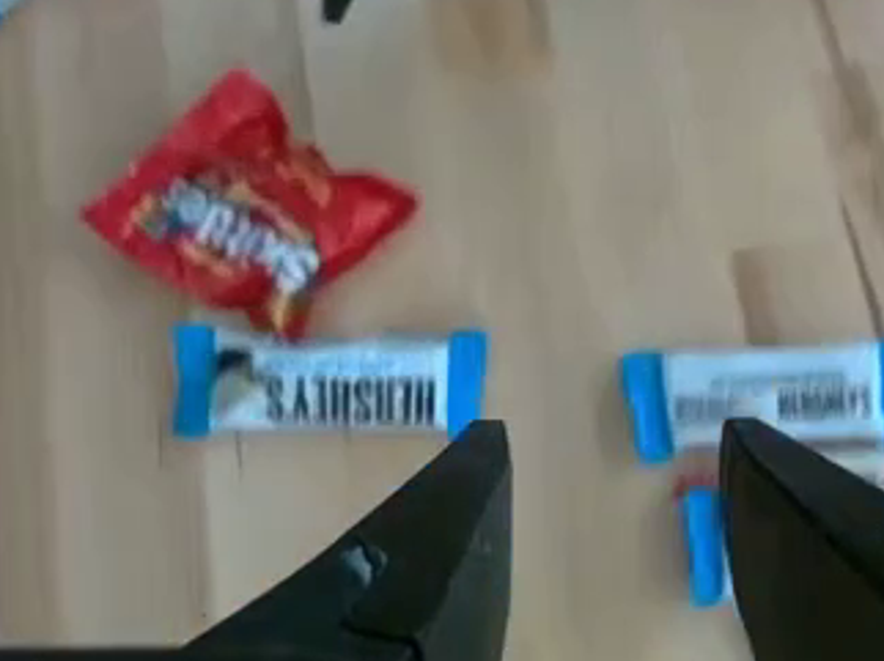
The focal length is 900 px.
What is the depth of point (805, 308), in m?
0.300
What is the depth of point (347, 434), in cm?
27.8
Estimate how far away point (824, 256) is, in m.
0.305
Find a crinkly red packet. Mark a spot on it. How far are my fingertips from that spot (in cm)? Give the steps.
Where the fingertips would meet: at (640, 467), depth ≈ 10.9 cm
Crinkly red packet: at (237, 215), depth ≈ 27.8 cm
Forward = object depth − fingertip depth = 27.8 − 10.9 = 16.9 cm
Right of the fingertips ≈ -10.9 cm
Down from the fingertips ≈ -5.0 cm
Distance = √(forward² + right² + down²) = √(16.9² + (-10.9)² + (-5.0)²) = 20.7 cm
